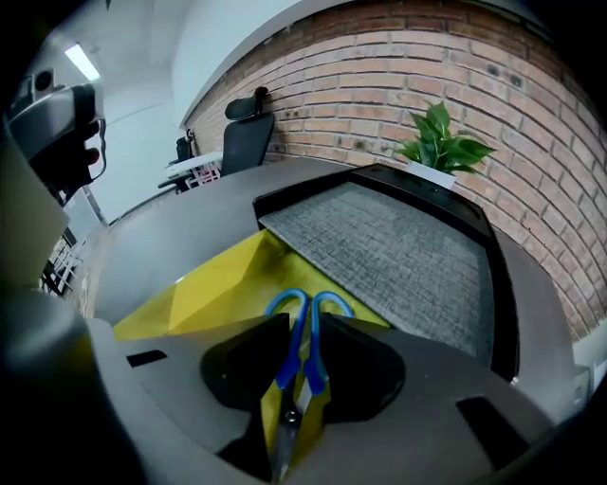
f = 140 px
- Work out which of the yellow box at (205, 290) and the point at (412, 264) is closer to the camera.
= point at (412, 264)
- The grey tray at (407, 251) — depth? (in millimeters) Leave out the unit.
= 93
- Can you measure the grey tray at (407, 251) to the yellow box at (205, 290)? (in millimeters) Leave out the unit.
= 170
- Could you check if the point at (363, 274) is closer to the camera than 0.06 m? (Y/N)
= N
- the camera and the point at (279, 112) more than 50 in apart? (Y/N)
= N
